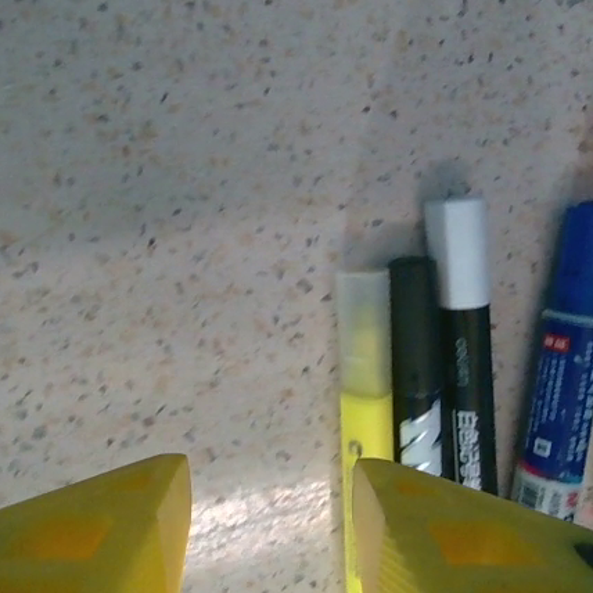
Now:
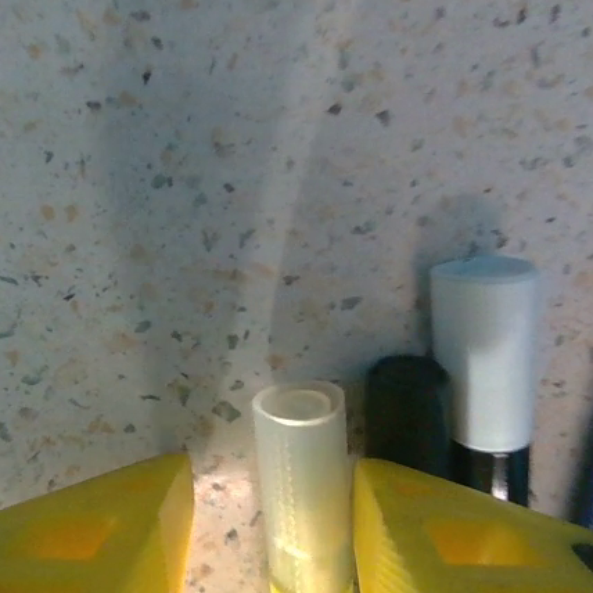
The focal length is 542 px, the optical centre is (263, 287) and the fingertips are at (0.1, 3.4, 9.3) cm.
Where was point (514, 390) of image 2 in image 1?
[477, 280]
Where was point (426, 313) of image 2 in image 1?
[423, 231]
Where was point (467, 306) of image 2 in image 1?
[445, 230]
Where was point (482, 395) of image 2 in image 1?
[457, 282]
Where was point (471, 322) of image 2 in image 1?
[448, 240]
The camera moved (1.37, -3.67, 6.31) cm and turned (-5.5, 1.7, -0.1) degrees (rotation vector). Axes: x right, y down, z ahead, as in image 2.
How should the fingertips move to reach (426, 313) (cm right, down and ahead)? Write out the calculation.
Same point in image 1: (423, 231)
Lens distortion: small
With the camera's turn undone = (423, 231) rotated by (5.5, -1.7, 0.1) degrees = (408, 179)
Disparity in y = 179 − 313 = -134 px
Pixels from centre = 179 − 287 = -108 px
Depth = (focal length × move down − pixels from centre × move ahead) / disparity = (542 × (-3.67) − (-108) × 6.31) / (-134) = (-1989.14 − (-681.48)) / (-134) = -1307.66 / (-134) = 9.8 cm
Right of the camera = (x − centre x) × depth / focal length = (426 − 263) × 9.8 / 542 = 2.9 cm
Down from the camera = (y − centre y) × depth / focal length = (313 − 287) × 9.8 / 542 = 0.5 cm
From the fingertips = (right, down, depth) − fingertips = (2.9, 0.5, 9.8) − (0.1, 3.4, 9.3) = (2.8, -2.9, 0.5) cm
Is that point where the fingertips would close? no
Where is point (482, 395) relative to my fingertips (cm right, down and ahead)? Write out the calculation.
Same point in image 1: (457, 282)
Lens distortion: small
With the camera's turn undone = (457, 282) rotated by (5.5, -1.7, 0.1) degrees = (440, 230)
Disparity in y = 230 − 395 = -165 px
Pixels from centre = 230 − 287 = -57 px
Depth = (focal length × move down − pixels from centre × move ahead) / disparity = (542 × (-3.67) − (-57) × 6.31) / (-165) = (-1989.14 − (-359.67)) / (-165) = -1629.47 / (-165) = 9.9 cm
Right of the camera = (x − centre x) × depth / focal length = (482 − 263) × 9.9 / 542 = 4.0 cm
Down from the camera = (y − centre y) × depth / focal length = (395 − 287) × 9.9 / 542 = 2.0 cm
From the fingertips = (right, down, depth) − fingertips = (4.0, 2.0, 9.9) − (0.1, 3.4, 9.3) = (3.9, -1.4, 0.6) cm
Is that point where the fingertips would close? maybe
